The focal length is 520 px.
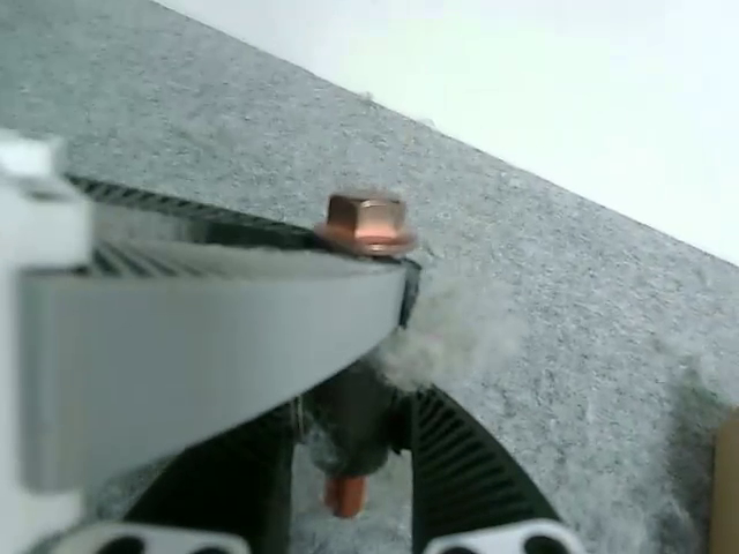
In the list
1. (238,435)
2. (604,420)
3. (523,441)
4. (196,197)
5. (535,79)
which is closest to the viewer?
(238,435)

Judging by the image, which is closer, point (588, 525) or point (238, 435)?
point (238, 435)

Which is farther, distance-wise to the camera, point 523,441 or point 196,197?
point 196,197

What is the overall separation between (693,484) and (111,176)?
0.36m

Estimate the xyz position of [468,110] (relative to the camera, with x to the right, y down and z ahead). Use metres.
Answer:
(0.075, -0.148, 0.461)

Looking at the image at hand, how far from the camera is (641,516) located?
0.757 feet

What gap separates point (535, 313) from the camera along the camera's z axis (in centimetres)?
31.8

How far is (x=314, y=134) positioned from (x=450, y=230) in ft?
0.47

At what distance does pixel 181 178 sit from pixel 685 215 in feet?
1.28

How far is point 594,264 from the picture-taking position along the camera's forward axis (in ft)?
1.24

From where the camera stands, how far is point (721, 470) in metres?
0.25

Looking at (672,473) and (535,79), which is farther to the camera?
(535,79)

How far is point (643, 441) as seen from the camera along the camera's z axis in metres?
0.26

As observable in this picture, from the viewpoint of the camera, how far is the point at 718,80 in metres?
0.38

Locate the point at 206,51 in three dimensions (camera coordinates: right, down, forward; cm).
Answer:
(-16.7, -21.3, 49.2)

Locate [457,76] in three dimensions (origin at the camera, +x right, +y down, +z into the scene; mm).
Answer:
(64, -174, 451)

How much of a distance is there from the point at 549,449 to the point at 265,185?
237mm

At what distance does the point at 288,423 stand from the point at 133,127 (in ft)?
1.09

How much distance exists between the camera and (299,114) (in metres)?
0.44

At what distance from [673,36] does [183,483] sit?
43.1cm

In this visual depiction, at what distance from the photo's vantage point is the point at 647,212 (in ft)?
1.45

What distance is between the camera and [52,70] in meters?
0.40

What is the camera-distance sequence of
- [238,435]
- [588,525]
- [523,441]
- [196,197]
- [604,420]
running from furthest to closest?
[196,197], [604,420], [523,441], [588,525], [238,435]
